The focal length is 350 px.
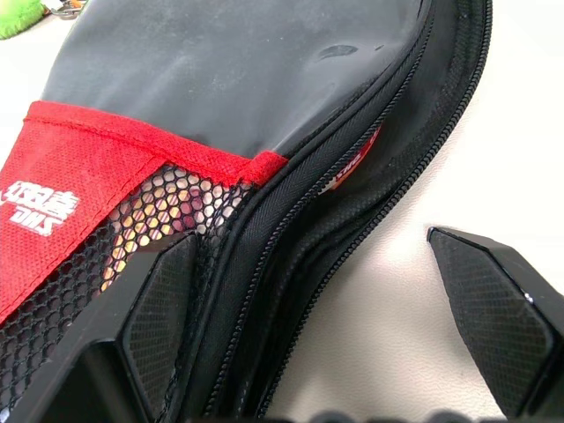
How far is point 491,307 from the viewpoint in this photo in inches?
2.89

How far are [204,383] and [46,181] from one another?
0.090 meters

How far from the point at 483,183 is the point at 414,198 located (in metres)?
0.022

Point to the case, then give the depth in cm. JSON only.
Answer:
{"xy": [265, 132], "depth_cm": 10.5}

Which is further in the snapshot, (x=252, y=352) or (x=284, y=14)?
(x=284, y=14)

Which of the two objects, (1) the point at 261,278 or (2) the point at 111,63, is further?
(2) the point at 111,63

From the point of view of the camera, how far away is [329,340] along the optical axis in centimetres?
10.1

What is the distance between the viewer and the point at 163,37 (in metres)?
0.137

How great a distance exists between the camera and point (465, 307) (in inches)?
3.28

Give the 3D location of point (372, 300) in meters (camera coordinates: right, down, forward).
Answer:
(0.028, 0.027, 0.103)

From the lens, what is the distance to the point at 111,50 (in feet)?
0.456

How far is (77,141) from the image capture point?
125mm

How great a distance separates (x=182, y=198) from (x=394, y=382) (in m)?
0.079

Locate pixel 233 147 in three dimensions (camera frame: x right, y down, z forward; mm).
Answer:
(-14, -19, 106)

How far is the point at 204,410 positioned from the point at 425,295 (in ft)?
0.220

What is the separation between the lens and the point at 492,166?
11.4 centimetres

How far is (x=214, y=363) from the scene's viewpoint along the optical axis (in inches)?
3.24
